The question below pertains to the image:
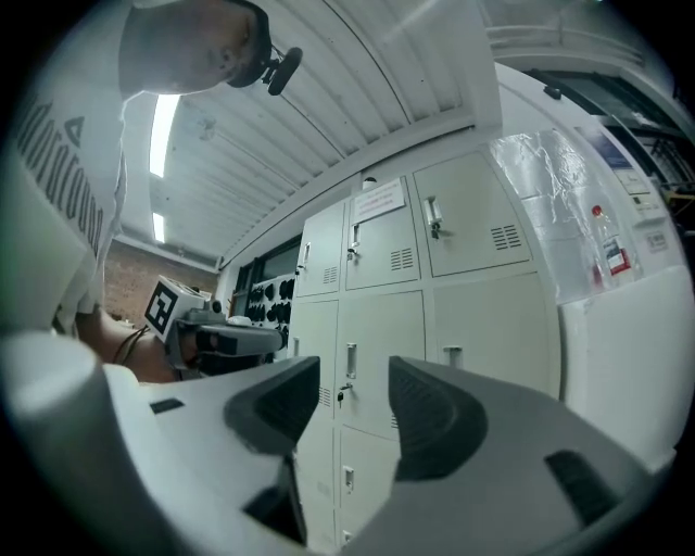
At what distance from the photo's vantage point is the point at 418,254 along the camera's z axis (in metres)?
0.449

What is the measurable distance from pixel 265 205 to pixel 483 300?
269.7cm

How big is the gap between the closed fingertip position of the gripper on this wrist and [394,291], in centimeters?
37.9

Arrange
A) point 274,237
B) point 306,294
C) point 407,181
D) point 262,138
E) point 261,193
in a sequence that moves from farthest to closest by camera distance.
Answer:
point 274,237 → point 261,193 → point 262,138 → point 306,294 → point 407,181

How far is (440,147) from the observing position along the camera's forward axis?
40.07 inches

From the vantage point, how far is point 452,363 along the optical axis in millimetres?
315

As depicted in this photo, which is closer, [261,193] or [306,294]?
[306,294]

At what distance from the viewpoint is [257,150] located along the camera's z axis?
4.387 ft

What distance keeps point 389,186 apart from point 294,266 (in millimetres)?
2082

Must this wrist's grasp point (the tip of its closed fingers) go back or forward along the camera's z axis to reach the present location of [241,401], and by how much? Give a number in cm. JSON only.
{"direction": "back", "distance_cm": 6.7}

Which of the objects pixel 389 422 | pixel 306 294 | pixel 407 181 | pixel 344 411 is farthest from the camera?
pixel 306 294

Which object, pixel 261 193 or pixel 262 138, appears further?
pixel 261 193

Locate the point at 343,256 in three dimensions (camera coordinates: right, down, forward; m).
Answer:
(-0.030, -0.070, 0.626)

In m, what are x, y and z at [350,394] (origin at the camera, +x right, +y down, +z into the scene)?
(-0.004, 0.370, 0.438)

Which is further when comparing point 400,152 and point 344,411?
point 400,152

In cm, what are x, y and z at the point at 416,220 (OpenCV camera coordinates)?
(20.5, -17.1, 48.2)

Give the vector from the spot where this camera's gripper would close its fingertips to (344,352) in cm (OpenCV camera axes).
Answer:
(-1.5, 19.8, 39.2)

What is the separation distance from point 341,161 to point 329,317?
168.5cm

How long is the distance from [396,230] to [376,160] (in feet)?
4.080

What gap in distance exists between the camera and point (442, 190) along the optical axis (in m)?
0.451

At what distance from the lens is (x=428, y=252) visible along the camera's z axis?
1.420 ft

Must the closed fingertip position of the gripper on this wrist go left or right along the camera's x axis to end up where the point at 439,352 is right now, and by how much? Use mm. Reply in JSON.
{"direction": "right", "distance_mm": 217}

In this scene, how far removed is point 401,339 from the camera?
1.339 ft

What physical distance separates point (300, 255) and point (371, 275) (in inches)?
17.67

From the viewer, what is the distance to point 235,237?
296.1 cm

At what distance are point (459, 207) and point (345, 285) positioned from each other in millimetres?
443

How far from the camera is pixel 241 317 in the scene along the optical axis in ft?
5.524
